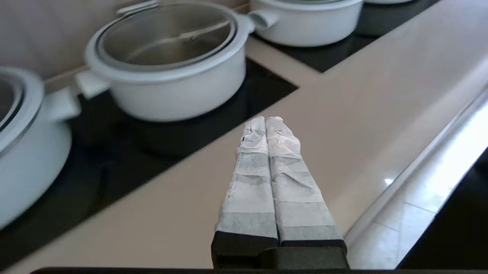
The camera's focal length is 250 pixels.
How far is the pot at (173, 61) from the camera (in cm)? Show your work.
Real size ≈ 31.3 cm
Endpoints: (85, 61), (245, 61)
Apparent size = 245 − 85 = 160 px
Distance from the camera = focal length × real size ÷ apparent size = 250 × 31.3 ÷ 160 = 48.9 cm
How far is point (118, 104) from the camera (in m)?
0.56
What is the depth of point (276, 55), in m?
0.67
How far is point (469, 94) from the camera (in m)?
0.52
